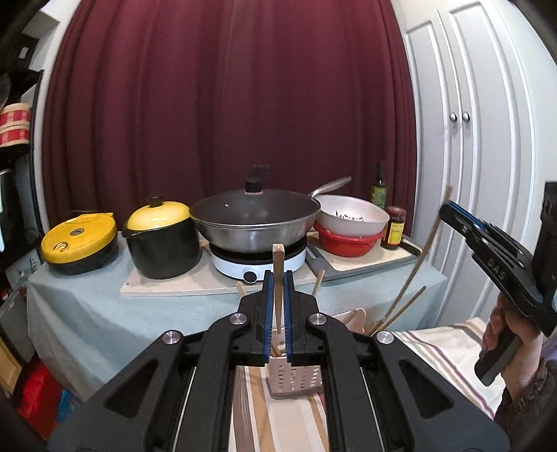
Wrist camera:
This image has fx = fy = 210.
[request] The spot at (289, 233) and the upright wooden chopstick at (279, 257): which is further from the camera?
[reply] The spot at (289, 233)
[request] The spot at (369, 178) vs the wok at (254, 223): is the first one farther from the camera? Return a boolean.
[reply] True
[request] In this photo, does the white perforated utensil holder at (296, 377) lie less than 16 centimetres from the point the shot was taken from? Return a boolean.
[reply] False
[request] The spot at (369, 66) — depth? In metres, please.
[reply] 0.703 metres
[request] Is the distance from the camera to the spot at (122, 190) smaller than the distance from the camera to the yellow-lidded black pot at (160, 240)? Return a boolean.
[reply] False
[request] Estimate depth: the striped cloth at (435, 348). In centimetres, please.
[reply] 35.8 centimetres
